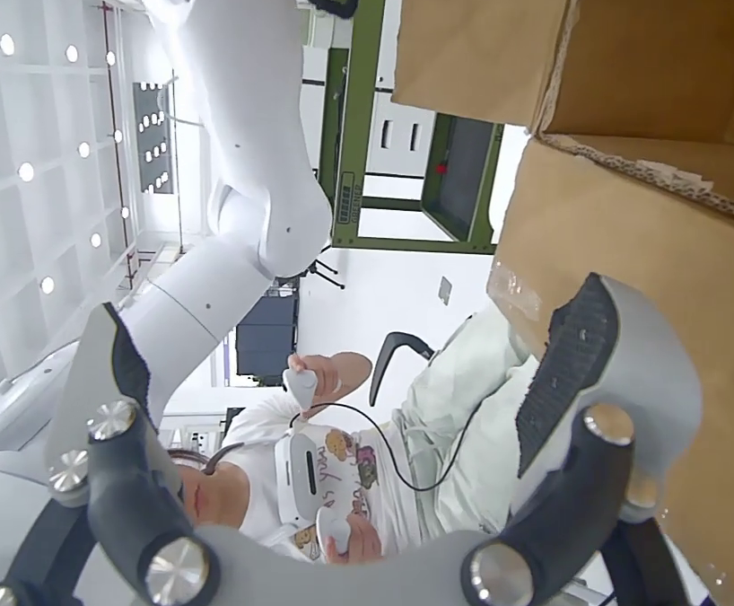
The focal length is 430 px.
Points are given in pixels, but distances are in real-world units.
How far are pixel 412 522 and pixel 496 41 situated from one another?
2.555 ft

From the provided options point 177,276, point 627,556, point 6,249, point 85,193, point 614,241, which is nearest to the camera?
point 627,556

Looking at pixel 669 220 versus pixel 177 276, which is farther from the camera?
pixel 177 276

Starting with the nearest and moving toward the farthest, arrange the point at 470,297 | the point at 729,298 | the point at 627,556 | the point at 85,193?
1. the point at 627,556
2. the point at 729,298
3. the point at 470,297
4. the point at 85,193

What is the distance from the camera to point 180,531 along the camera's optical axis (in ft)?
0.22

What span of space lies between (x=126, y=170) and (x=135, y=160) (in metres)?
0.21

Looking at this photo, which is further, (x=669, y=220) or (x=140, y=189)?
(x=140, y=189)

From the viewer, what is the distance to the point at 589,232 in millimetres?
231

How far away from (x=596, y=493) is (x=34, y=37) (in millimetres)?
6769

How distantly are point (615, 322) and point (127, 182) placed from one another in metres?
7.58

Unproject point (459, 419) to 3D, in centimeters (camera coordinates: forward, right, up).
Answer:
(80.3, 16.6, -21.6)

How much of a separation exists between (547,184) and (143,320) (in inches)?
14.30

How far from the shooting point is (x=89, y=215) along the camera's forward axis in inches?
226.39

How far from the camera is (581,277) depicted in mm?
238

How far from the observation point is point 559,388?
0.09m

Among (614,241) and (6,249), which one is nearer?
(614,241)

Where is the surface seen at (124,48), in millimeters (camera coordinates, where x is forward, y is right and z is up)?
(5804, -3594, 3736)

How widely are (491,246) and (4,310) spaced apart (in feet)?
18.23

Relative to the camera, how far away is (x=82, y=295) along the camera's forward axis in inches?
224.05

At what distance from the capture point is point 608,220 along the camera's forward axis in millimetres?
217

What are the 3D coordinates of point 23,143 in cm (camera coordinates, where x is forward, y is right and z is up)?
(455.8, -398.5, 183.5)

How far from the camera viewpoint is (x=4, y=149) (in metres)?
4.30

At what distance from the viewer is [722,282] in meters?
0.16
